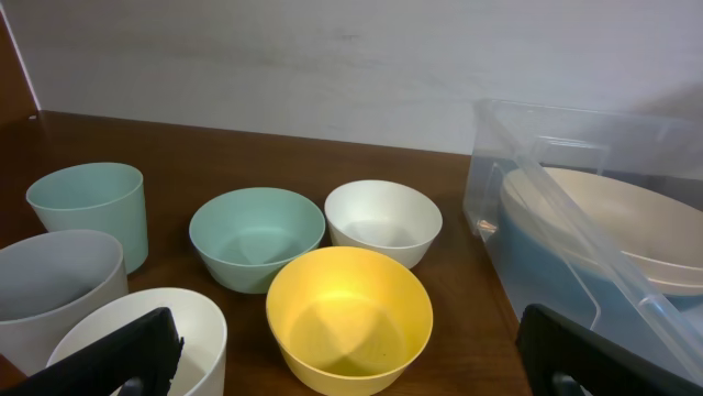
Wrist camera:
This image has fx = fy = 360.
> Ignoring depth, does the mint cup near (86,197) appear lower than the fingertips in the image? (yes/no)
No.
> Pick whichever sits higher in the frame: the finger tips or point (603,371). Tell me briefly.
The finger tips are higher in the frame.
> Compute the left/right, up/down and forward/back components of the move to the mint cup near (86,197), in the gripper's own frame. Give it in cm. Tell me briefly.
Move 23.5 cm left, 6.4 cm down and 20.9 cm forward.
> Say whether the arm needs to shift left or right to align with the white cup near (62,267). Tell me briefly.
Should be left.
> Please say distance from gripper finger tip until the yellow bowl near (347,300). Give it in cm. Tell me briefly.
About 21.9 cm from the yellow bowl near (347,300).
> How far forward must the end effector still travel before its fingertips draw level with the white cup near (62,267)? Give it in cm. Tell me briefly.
Looks like 12.2 cm.
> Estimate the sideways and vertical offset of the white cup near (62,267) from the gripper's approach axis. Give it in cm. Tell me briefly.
The gripper should go 19.6 cm left and 7.5 cm down.
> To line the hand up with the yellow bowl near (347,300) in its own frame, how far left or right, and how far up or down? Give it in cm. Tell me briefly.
The gripper should go 0.4 cm left and 14.2 cm down.
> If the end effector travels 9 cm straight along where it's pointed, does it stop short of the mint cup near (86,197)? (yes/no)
yes
